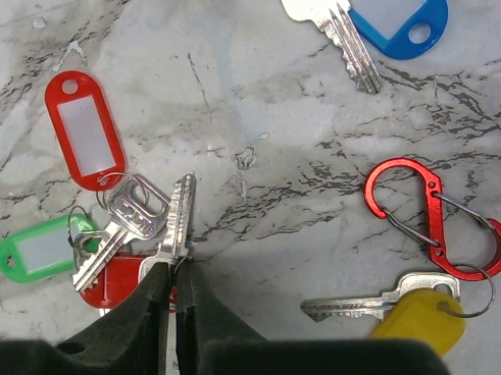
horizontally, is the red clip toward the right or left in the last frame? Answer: Right
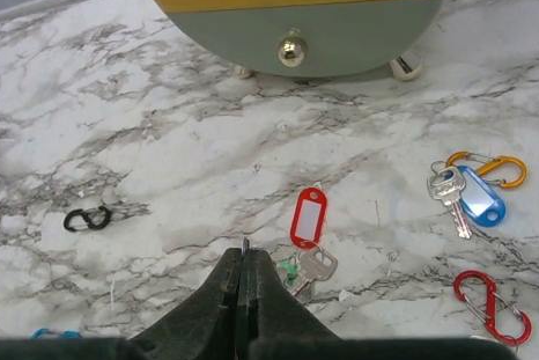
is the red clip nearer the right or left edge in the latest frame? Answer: Right
